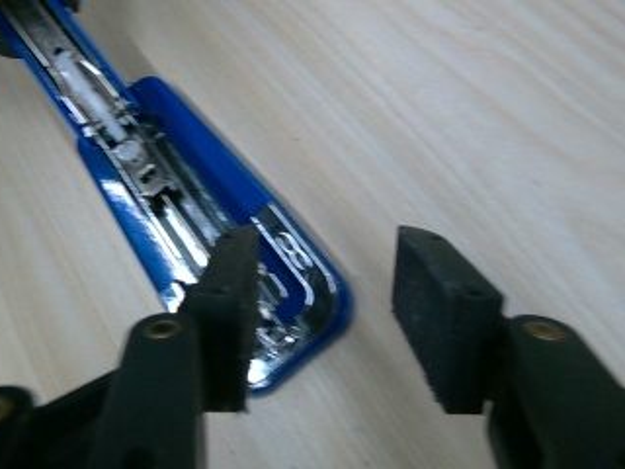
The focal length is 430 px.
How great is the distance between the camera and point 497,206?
0.152 m

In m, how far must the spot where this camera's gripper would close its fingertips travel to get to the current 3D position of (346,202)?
0.053

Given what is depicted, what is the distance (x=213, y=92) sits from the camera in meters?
0.182

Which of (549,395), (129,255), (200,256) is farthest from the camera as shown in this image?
(129,255)

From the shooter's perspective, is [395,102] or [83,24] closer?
[395,102]

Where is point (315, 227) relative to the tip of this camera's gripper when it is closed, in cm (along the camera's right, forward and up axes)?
(-0.2, 4.8, 0.9)

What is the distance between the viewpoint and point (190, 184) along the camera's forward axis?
0.157 meters

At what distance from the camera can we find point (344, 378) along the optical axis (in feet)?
0.484

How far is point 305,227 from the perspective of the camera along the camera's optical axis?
161mm

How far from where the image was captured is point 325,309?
144 mm

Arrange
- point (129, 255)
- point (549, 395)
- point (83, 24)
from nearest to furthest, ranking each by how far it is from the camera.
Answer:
point (549, 395) < point (129, 255) < point (83, 24)

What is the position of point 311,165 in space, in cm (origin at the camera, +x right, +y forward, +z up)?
(-0.1, 16.7, 2.7)

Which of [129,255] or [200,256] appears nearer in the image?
[200,256]

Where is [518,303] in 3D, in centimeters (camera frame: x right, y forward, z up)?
(6.8, 14.4, -2.3)

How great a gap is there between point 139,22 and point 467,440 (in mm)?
221

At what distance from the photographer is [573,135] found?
0.504 ft

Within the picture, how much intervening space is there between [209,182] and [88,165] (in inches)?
2.11

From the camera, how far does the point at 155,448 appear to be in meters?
0.047

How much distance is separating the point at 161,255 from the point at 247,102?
7.3 centimetres

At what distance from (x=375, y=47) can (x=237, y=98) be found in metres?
0.061

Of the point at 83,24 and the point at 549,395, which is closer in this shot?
the point at 549,395

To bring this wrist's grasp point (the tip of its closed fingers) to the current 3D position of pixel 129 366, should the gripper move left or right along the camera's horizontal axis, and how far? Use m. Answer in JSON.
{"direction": "left", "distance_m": 0.029}

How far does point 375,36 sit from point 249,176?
0.080 meters

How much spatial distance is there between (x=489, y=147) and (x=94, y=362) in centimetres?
17.2

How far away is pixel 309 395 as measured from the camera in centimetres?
14.8

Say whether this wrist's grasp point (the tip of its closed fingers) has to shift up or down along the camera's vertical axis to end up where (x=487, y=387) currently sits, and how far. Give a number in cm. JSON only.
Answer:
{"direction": "down", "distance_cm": 2.0}

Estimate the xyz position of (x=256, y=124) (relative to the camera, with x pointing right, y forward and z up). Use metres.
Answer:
(-0.023, 0.175, 0.046)
